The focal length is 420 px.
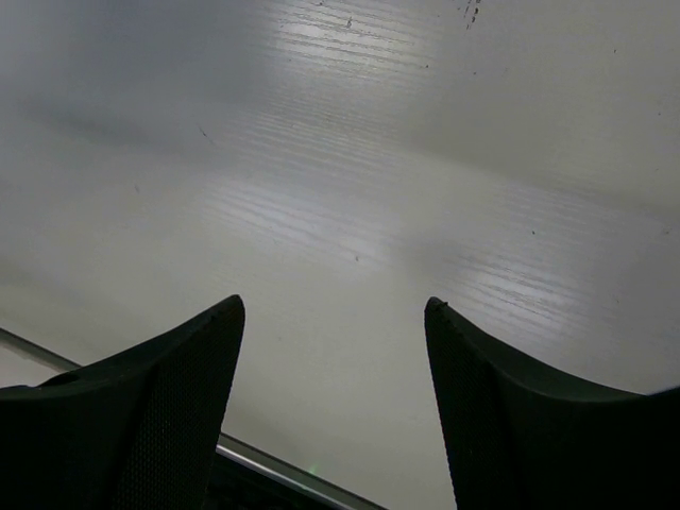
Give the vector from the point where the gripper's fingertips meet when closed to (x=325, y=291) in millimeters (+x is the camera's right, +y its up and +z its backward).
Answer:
(-9, -6, -111)

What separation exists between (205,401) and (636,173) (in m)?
0.195

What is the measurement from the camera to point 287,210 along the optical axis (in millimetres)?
248

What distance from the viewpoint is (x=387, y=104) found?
0.206 m

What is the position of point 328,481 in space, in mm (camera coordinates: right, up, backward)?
(-16, -182, -328)

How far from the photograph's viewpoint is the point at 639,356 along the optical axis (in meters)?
0.211

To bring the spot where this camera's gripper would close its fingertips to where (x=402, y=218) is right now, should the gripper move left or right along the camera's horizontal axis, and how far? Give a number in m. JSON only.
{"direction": "right", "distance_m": 0.034}

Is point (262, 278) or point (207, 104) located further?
point (262, 278)

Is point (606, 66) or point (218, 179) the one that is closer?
point (606, 66)

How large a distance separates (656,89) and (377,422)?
0.243 m

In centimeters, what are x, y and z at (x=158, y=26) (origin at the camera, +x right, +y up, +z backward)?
(-10.7, 12.6, -23.1)

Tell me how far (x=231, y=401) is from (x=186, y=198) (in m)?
0.165

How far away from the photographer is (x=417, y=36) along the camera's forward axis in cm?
19.1

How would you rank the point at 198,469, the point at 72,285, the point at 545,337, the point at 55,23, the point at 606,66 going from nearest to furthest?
1. the point at 198,469
2. the point at 606,66
3. the point at 545,337
4. the point at 55,23
5. the point at 72,285

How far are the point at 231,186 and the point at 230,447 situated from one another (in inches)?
9.03

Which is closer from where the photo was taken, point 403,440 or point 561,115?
point 561,115

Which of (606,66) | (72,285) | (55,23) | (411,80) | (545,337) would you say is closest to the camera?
(606,66)

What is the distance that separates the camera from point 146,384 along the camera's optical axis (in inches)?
3.08

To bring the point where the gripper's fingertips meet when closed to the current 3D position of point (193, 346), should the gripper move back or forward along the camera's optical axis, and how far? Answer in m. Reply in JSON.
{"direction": "back", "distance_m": 0.047}

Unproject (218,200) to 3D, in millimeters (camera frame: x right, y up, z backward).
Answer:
(-82, 32, -261)

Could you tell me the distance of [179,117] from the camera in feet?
0.816

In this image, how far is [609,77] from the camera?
0.172m

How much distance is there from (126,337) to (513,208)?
0.313 metres

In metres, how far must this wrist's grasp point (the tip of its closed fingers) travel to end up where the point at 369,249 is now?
0.094

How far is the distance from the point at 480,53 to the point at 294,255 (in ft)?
0.487

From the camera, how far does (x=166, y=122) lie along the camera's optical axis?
253 mm

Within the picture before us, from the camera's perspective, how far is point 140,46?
0.786 ft
